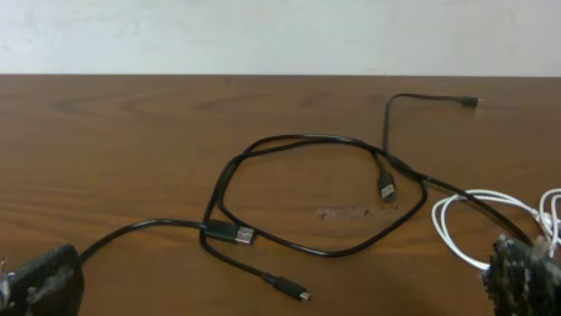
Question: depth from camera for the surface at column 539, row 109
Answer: 20.1 inches

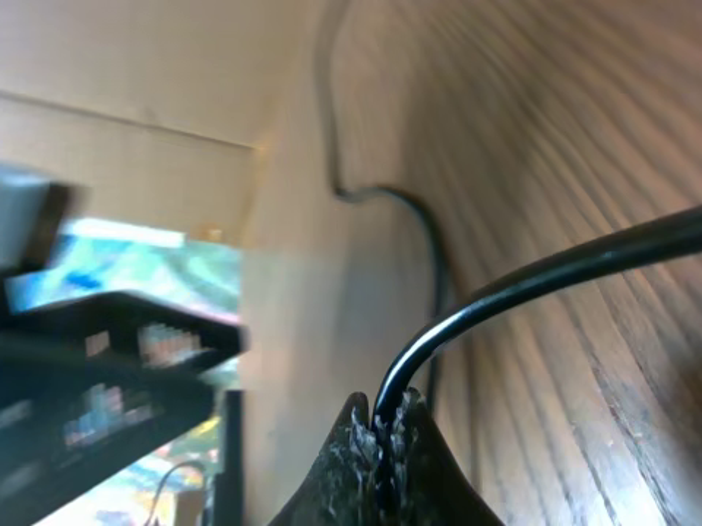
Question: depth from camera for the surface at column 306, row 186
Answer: 16.8 inches

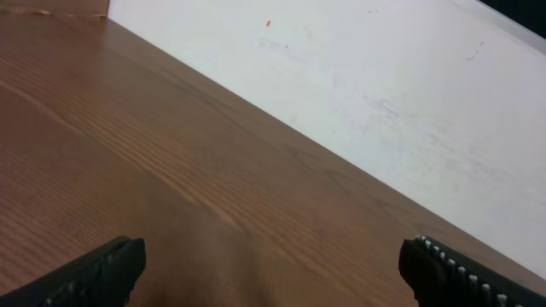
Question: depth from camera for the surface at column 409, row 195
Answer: 24.9 inches

